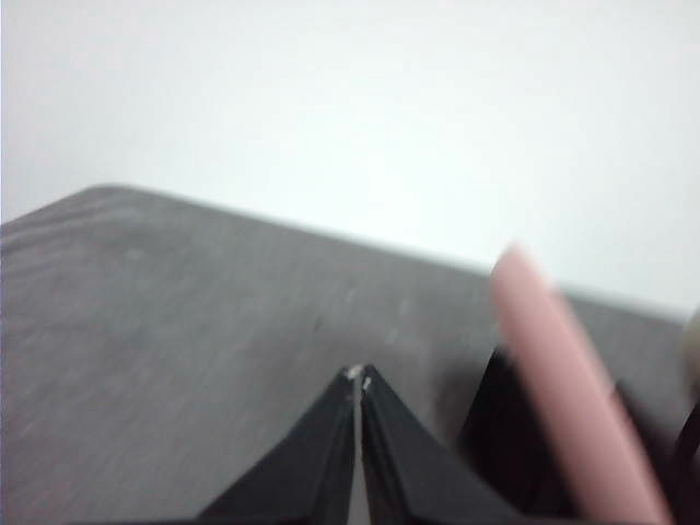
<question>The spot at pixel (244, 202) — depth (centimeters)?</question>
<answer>73.6cm</answer>
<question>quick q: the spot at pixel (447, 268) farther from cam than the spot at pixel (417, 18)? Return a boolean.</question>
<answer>true</answer>
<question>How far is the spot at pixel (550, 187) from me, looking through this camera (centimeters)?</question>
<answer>70.0cm</answer>
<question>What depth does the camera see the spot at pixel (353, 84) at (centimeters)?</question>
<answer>65.9cm</answer>
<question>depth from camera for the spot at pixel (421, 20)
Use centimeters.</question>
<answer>62.0cm</answer>
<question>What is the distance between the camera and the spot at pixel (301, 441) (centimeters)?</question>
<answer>8.7cm</answer>
